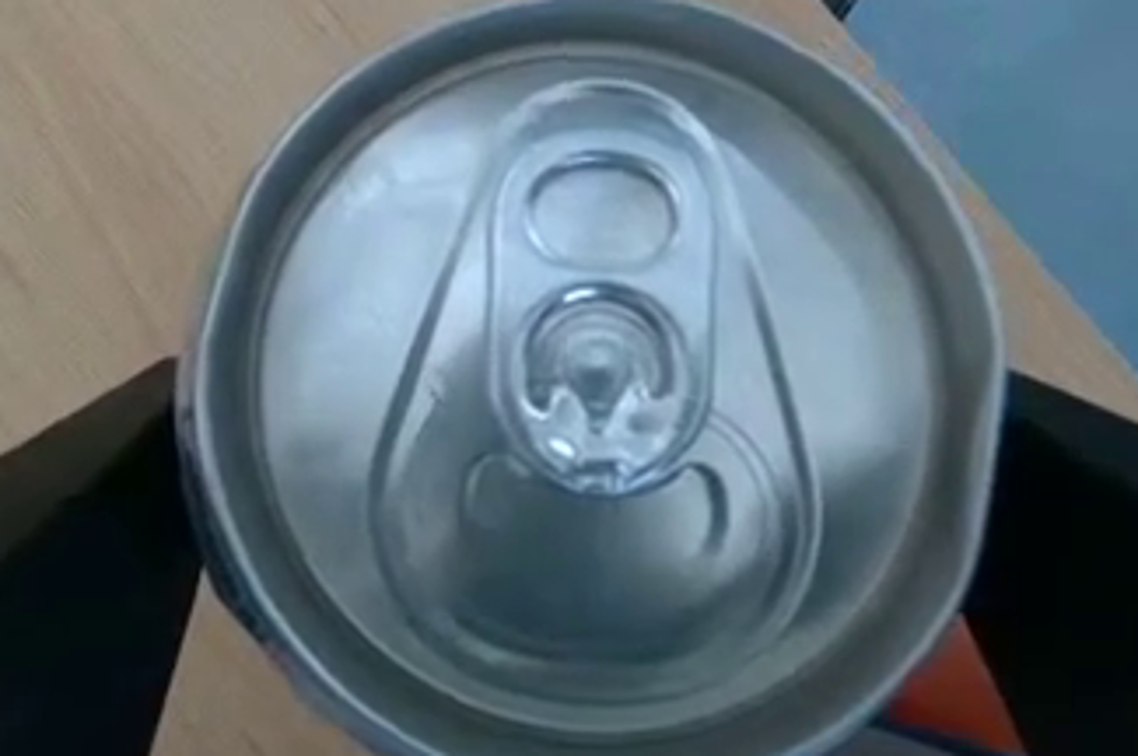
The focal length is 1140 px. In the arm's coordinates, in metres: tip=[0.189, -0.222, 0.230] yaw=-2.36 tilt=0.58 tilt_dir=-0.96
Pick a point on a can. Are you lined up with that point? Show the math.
Can: pixel (590, 393)
Where the gripper would land: (558, 420)
Error right in the picture ≈ -0.003 m
Error up in the picture ≈ 0.001 m
Picture right, in the arm's axes = (cos(yaw), sin(yaw)) = (cos(-2.36), sin(-2.36)) = (-0.710, -0.704)
Picture up, in the arm's axes = (-sin(yaw), cos(yaw)) = (0.704, -0.710)
Move = error right · picture right + error up · picture up = -0.003 · (-0.710, -0.704) + 0.001 · (0.704, -0.710) = (0.003, 0.001) m
Target = tip + move = (0.189, -0.222) + (0.003, 0.001) = (0.192, -0.221) m
Distance to move = √(0.003² + 0.001²) = 0.003 m
Lined up (within 0.02 m)? 0.003 < 0.02, so yes
